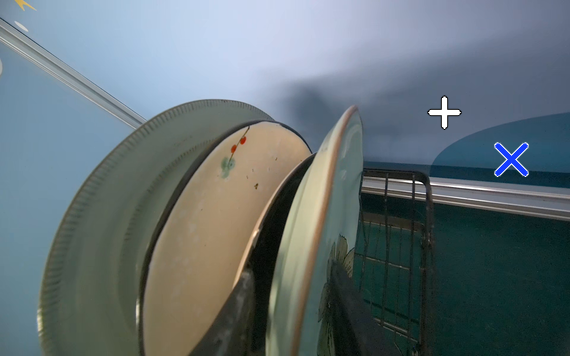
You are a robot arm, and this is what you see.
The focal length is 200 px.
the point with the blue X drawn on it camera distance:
27.9 cm.
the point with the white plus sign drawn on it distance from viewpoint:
25.1 cm.
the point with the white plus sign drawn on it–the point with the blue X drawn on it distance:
13.0 cm.
